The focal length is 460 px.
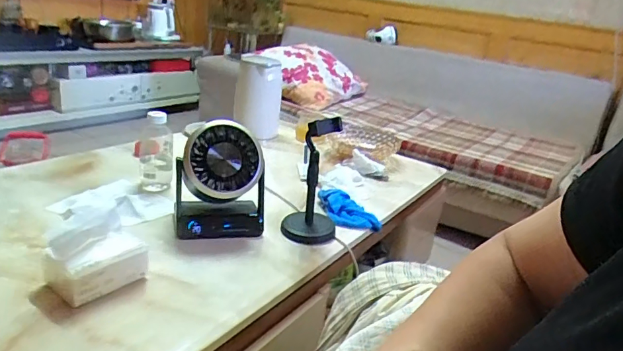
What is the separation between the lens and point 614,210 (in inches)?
11.70

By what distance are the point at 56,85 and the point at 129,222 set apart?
5.748 ft

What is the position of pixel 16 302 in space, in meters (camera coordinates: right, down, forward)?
(-0.401, 0.172, 0.620)

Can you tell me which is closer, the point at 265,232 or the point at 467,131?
the point at 265,232

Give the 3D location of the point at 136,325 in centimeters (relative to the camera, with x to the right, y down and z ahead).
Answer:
(-23.7, 20.3, 61.9)

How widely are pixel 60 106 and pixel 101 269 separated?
2.04 meters

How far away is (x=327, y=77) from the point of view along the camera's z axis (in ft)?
9.15

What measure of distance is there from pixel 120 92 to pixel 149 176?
6.072 ft

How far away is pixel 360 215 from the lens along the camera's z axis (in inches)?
40.25

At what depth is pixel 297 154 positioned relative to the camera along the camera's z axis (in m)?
1.41

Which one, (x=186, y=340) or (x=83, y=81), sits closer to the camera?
(x=186, y=340)

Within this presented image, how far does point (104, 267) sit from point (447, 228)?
4.698 feet

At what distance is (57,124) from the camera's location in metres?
2.48

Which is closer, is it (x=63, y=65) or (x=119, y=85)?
(x=63, y=65)

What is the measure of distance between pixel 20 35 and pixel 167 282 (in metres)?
1.87

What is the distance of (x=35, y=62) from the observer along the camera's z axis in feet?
7.00

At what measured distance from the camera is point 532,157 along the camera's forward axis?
6.685 feet

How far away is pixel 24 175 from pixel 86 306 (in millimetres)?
479

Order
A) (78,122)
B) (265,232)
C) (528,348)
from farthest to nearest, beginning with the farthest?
1. (78,122)
2. (265,232)
3. (528,348)

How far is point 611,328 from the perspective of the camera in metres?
0.24

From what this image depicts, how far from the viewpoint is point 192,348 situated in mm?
604

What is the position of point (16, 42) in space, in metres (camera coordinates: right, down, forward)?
(-1.310, -0.592, 2.032)

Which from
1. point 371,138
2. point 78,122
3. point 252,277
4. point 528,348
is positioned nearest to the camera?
point 528,348
